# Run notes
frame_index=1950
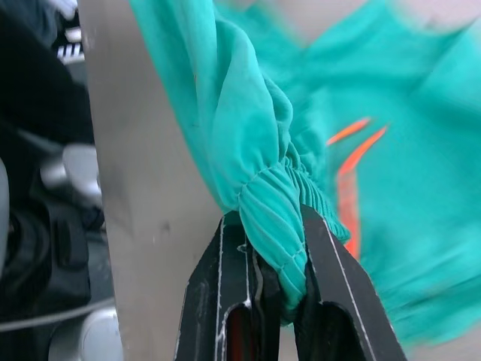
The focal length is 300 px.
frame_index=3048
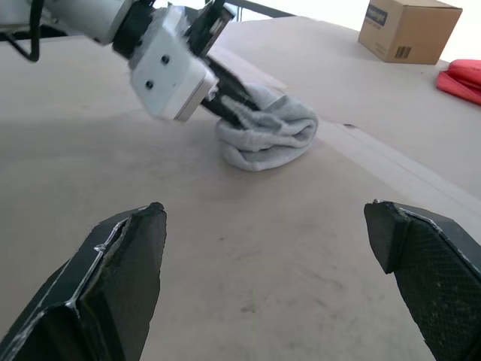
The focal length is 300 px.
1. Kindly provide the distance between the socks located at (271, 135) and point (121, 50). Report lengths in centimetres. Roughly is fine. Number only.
14
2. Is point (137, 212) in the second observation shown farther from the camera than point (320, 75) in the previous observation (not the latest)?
no
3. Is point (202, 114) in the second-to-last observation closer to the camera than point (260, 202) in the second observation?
yes
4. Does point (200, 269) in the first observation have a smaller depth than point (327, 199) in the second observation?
yes
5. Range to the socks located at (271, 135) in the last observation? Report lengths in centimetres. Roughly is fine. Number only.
25
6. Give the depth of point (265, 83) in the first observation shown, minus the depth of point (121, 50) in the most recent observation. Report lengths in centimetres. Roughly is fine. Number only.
-14
